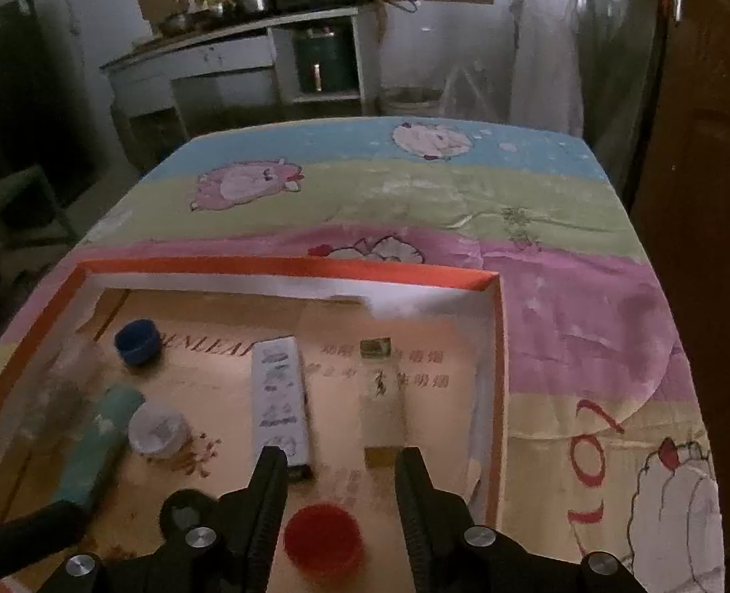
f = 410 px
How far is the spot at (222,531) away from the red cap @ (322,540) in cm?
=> 7.7
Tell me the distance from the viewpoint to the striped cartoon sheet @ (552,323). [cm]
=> 22.5
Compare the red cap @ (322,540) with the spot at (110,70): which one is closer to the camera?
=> red cap @ (322,540)
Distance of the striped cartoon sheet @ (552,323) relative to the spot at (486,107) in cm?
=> 108.1
